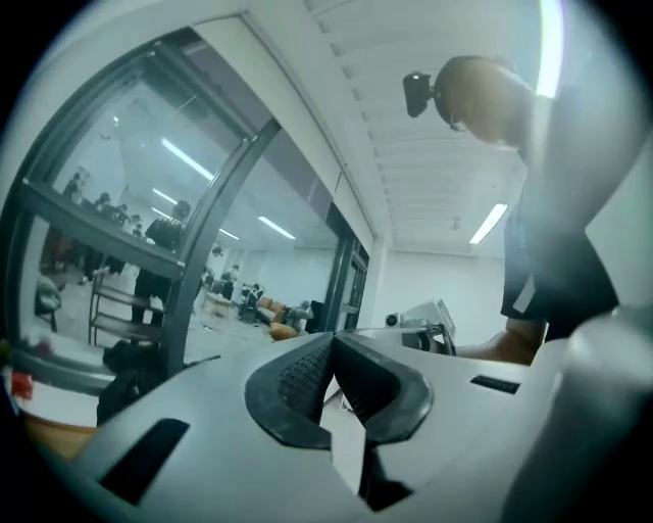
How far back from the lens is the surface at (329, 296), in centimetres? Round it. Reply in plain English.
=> The surface at (329, 296) lies at roughly 200 centimetres from the camera.
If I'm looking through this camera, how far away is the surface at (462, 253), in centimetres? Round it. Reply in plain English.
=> Measured from the camera, the surface at (462, 253) is 280 centimetres away.
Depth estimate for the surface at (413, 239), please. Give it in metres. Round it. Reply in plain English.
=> The camera sees the surface at (413, 239) at a depth of 3.24 metres.
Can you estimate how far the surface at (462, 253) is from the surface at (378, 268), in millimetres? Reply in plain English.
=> Measured point to point, the surface at (378, 268) and the surface at (462, 253) are 2096 millimetres apart.
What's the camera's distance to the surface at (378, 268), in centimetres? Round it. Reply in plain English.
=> The camera sees the surface at (378, 268) at a depth of 277 centimetres.
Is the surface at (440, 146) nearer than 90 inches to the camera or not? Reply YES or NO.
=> YES
